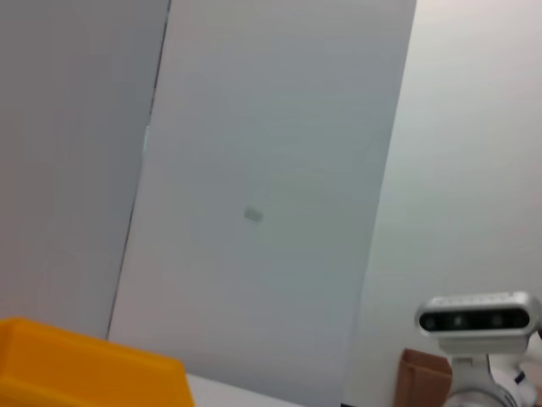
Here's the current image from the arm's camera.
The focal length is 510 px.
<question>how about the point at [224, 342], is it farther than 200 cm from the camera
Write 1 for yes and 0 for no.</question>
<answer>0</answer>
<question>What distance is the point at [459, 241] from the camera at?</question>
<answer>230.7 cm.</answer>
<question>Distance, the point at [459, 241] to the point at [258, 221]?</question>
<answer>169.3 cm.</answer>
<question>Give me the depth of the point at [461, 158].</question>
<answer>227.8 cm.</answer>
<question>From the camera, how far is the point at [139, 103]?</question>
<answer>81.7 cm.</answer>
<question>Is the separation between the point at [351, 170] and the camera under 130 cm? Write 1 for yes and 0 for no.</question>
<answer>1</answer>
